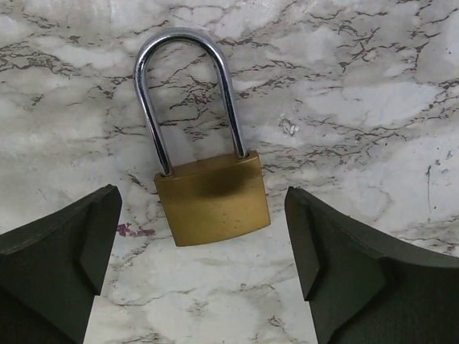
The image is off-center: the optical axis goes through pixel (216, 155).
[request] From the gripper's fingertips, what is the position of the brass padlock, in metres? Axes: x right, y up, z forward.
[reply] (0.005, -0.004, 0.022)
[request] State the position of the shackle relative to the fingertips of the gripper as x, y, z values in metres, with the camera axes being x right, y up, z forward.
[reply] (-0.017, 0.075, 0.000)
